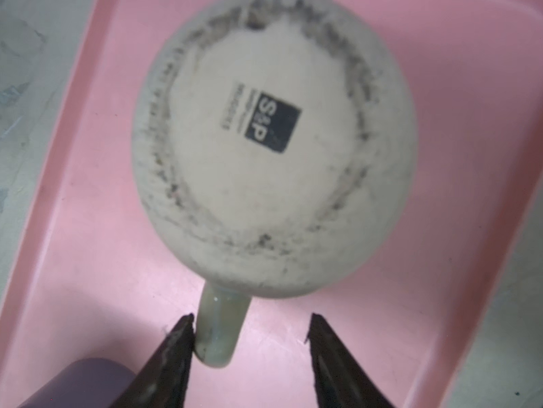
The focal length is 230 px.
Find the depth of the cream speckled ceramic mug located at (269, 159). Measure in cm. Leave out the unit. 5.7
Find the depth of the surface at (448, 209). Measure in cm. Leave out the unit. 14.2
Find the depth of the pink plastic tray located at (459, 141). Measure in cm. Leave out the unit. 14.1
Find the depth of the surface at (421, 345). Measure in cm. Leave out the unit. 14.5
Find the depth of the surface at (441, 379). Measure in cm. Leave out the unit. 13.9
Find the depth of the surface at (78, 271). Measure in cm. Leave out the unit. 14.8
